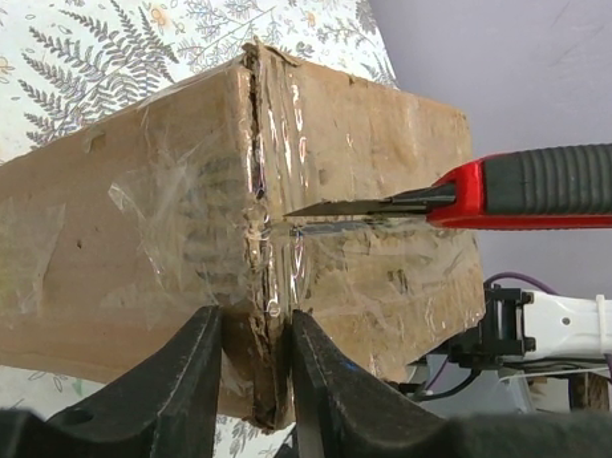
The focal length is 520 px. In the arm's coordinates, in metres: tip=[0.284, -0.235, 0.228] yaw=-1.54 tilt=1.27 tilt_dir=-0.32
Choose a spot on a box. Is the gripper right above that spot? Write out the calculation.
Box: at (142, 219)
Spot straight below the gripper: (255, 320)
Error right in the picture: about -0.019 m
Error up in the picture: about 0.032 m
Picture right, in the arm's axes = (cos(yaw), sin(yaw)) = (cos(-1.54), sin(-1.54)) = (0.031, -1.000)
Picture up, in the arm's axes = (-sin(yaw), cos(yaw)) = (1.000, 0.031)
Move = error right * picture right + error up * picture up = -0.019 * (0.031, -1.000) + 0.032 * (1.000, 0.031) = (0.031, 0.020) m
New position = tip + move = (0.284, -0.235) + (0.031, 0.020) = (0.315, -0.215) m
Distance to move = sqrt(0.031^2 + 0.020^2) = 0.037 m
Lined up (within 0.02 m)? 0.037 >= 0.02, so no
